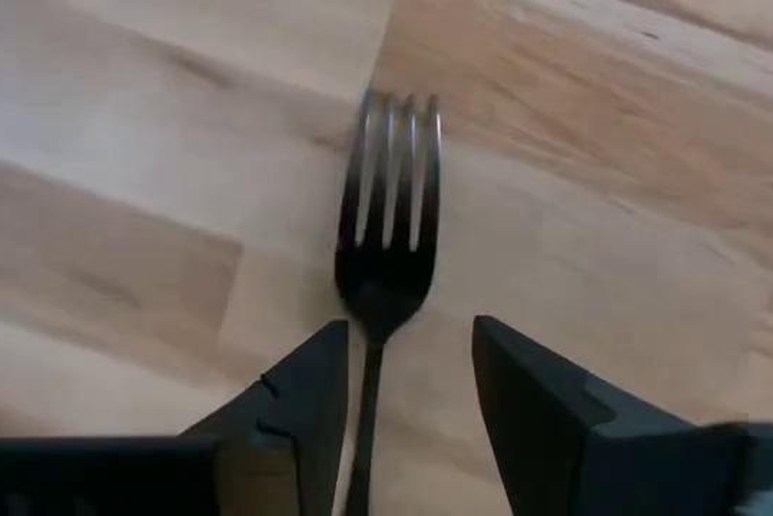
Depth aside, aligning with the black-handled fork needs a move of 0.6 cm left and 1.7 cm up.
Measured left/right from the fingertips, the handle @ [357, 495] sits 1.4 cm left.
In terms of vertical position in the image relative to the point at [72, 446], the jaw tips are further up.
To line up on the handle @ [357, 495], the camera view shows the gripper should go down.
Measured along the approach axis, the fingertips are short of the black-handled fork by 1.3 cm.
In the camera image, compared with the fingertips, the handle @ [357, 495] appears lower.
